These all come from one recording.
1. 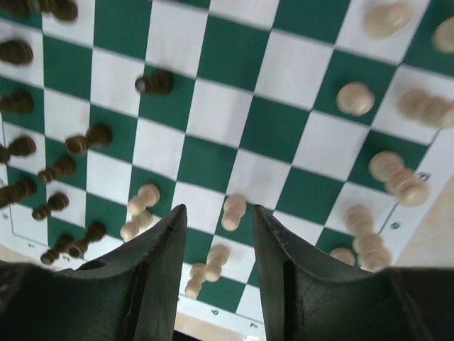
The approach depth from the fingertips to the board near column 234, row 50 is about 8.2 cm.
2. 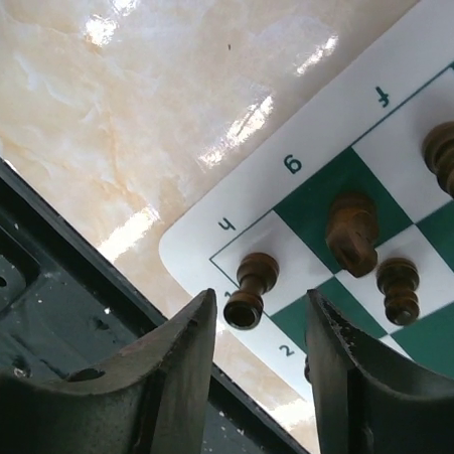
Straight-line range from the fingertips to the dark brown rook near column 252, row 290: 0.6 cm.
